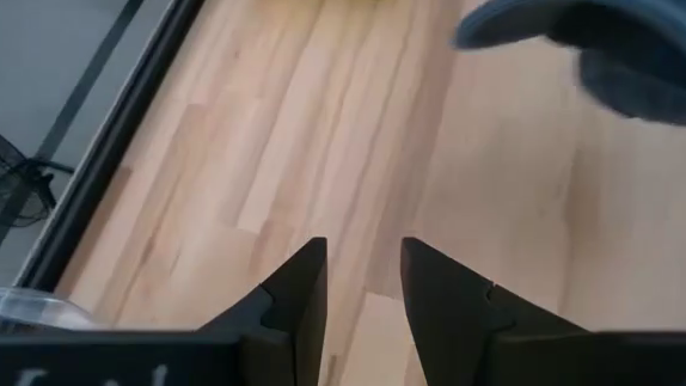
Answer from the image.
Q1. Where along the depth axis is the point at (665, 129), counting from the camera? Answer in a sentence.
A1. The point at (665, 129) has a depth from the camera of 32 centimeters.

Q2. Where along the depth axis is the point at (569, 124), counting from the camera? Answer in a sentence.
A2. The point at (569, 124) has a depth from the camera of 33 centimeters.

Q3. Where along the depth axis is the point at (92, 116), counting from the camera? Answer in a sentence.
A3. The point at (92, 116) has a depth from the camera of 147 centimeters.

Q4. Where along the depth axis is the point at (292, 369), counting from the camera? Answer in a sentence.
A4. The point at (292, 369) has a depth from the camera of 6 centimeters.

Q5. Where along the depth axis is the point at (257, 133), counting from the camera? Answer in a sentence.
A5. The point at (257, 133) has a depth from the camera of 36 centimeters.

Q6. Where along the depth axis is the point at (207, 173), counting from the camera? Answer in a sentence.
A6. The point at (207, 173) has a depth from the camera of 35 centimeters.

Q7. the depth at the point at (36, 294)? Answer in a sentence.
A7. The point at (36, 294) appears at a camera distance of 22 centimeters.

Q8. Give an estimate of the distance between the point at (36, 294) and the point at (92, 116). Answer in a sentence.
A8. The real-world distance between the point at (36, 294) and the point at (92, 116) is approximately 153 centimeters.

